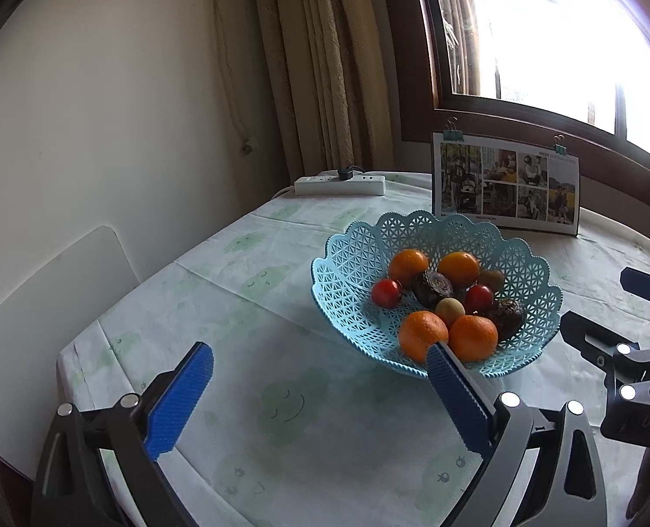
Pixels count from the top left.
* **shallower of the spot at pixel (449, 156) and the spot at pixel (464, 82):** The spot at pixel (449, 156)
* **light blue lattice basket in frame:** Yes
* **distance camera to the table at (234, 333):** 240 mm
* **the photo board range from camera:** 335 mm
* **the white power strip distance from viewpoint:** 516 mm
